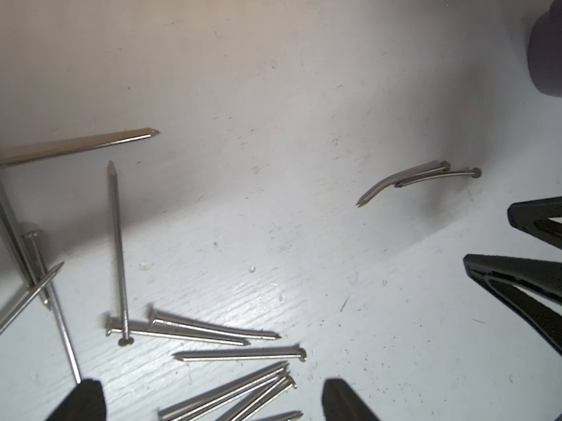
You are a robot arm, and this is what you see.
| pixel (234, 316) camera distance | 17.2 cm |
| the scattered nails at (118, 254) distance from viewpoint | 13.6 cm |
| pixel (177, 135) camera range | 14.7 cm |
